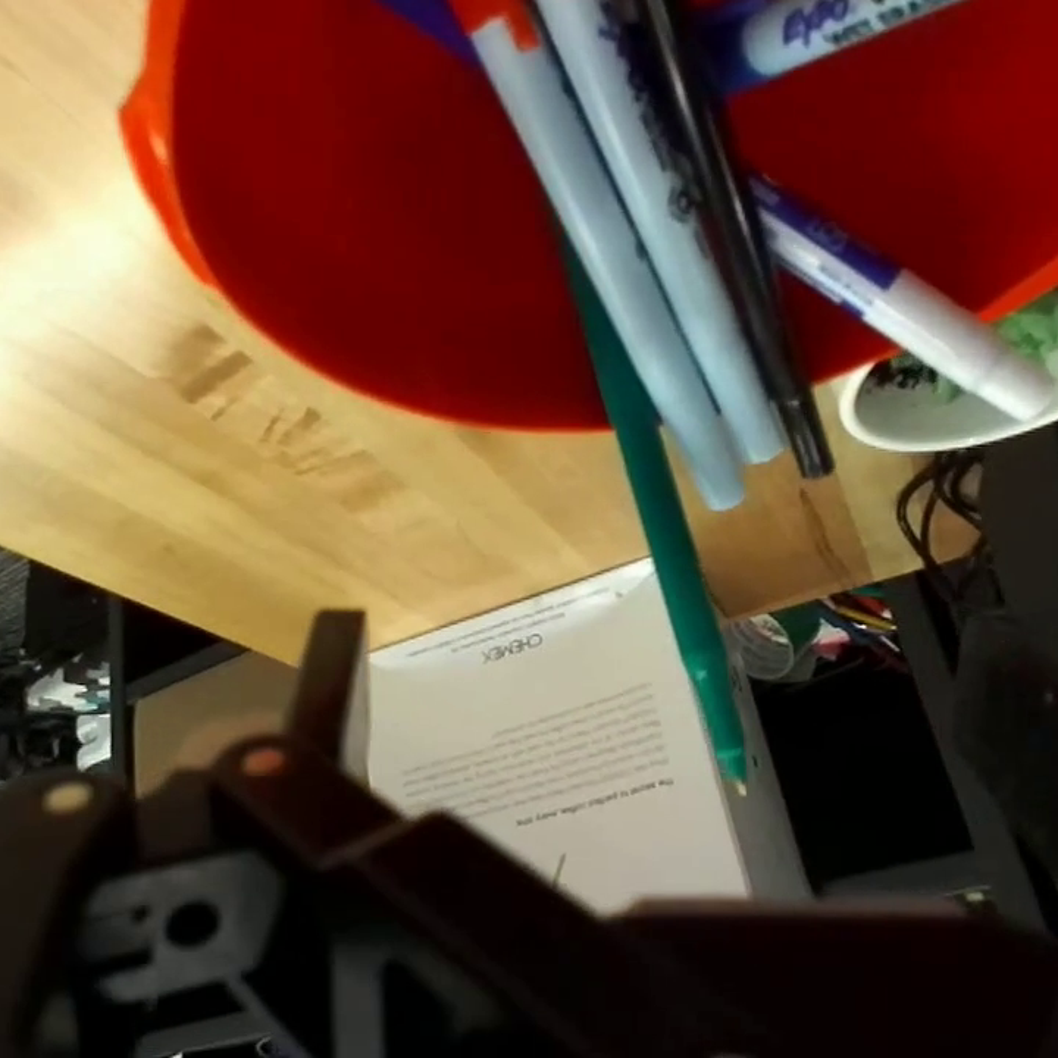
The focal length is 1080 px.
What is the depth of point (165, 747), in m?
1.237
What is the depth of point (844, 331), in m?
0.180
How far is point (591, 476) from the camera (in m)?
0.387
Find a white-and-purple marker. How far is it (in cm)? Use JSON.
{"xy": [936, 332], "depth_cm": 16.8}
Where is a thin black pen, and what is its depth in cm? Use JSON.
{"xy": [775, 346], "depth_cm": 17.3}
